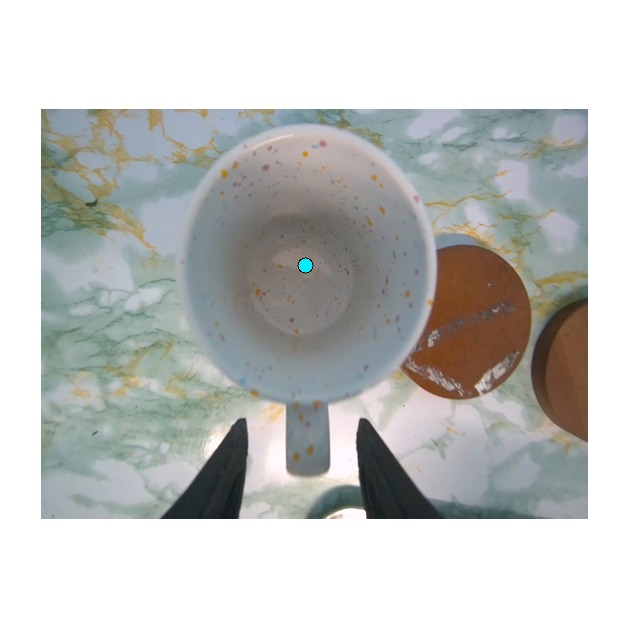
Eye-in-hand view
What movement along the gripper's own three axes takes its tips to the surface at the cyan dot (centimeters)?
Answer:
0.5 centimetres to the right, 3.4 centimetres up and 9.7 centimetres forward, relative to the hand.
